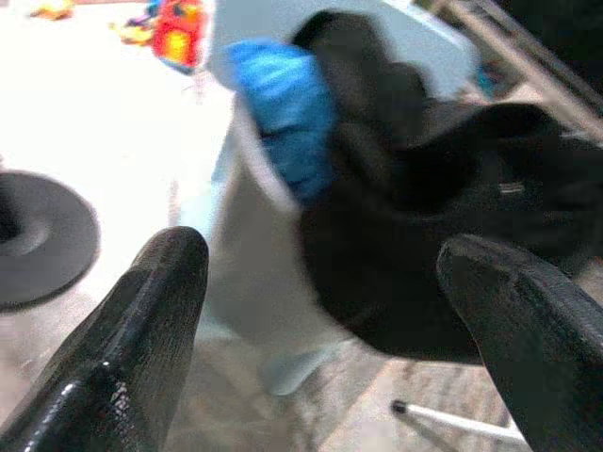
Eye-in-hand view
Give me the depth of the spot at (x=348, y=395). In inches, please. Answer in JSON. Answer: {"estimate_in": 34.5}
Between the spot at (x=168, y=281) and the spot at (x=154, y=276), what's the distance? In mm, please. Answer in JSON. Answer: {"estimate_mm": 3}
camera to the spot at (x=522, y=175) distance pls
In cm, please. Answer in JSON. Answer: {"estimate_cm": 20.7}
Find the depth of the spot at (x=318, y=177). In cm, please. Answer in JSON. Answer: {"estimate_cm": 30.3}
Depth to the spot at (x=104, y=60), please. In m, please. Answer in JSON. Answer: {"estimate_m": 1.098}
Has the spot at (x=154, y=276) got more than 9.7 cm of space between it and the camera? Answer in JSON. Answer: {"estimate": false}
